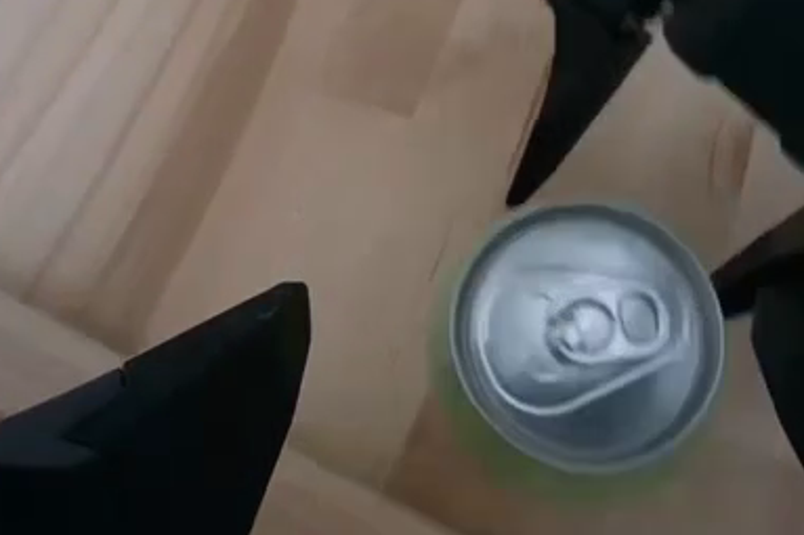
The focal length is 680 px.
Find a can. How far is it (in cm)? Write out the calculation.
Location: (586, 319)
Edges: (489, 238), (685, 434)
Size in pixels = √((685 - 489)² + (434 - 238)²) = 277 px
Physical size ≈ 5.1 cm
Depth = focal length × physical size / size in pixels = 680 × 5.1 / 277 = 12.5 cm
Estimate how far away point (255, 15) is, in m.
0.311
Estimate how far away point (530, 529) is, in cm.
23.4
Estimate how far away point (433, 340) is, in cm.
25.7
